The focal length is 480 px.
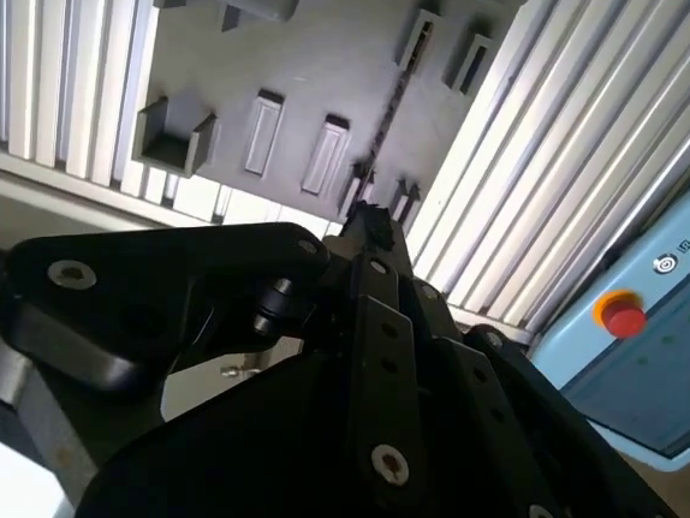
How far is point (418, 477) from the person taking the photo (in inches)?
2.48

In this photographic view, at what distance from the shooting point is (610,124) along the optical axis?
1.068 ft

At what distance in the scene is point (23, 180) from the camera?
36.6 cm

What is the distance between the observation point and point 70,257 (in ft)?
0.25

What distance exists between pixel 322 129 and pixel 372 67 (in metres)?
0.05

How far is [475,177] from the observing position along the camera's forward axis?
35.0 centimetres

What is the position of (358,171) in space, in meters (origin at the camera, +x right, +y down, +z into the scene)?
(0.010, -0.062, 0.335)

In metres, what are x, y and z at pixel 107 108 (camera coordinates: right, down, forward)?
(-0.165, -0.105, 0.332)

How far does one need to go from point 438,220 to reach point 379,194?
0.06m

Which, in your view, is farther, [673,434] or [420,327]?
[673,434]

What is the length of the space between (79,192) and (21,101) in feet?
0.24

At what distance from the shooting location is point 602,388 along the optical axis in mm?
414

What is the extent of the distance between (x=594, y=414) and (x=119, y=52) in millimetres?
486

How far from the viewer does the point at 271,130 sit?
32.4 cm

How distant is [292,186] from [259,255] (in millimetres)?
255

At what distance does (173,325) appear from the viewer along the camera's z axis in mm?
75

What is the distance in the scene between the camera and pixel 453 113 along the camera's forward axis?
1.044 ft

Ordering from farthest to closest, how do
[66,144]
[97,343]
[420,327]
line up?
[66,144] > [420,327] > [97,343]

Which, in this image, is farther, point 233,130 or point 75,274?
point 233,130

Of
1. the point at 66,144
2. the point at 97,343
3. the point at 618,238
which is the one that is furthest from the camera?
the point at 618,238

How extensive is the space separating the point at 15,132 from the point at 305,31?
22.3 centimetres

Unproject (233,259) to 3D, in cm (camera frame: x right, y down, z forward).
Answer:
(-2.2, 0.0, 9.5)

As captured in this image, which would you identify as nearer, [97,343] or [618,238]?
[97,343]
